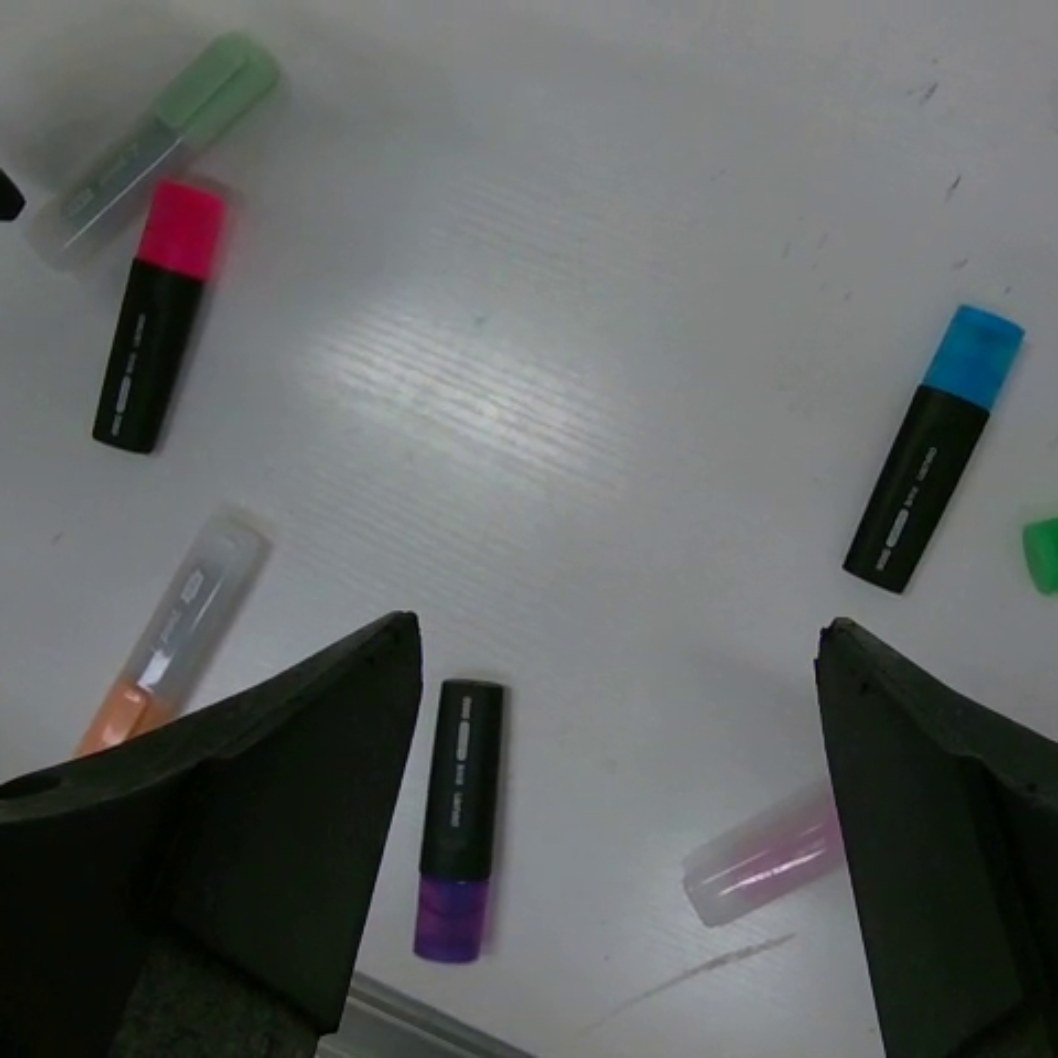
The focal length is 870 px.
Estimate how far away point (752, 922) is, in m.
0.327
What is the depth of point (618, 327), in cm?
33.0
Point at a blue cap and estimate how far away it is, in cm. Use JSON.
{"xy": [970, 364], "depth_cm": 30.5}
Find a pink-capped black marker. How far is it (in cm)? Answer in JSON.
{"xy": [173, 265], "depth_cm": 32.8}
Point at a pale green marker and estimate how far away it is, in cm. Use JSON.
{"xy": [217, 89], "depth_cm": 32.8}
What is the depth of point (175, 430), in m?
0.344
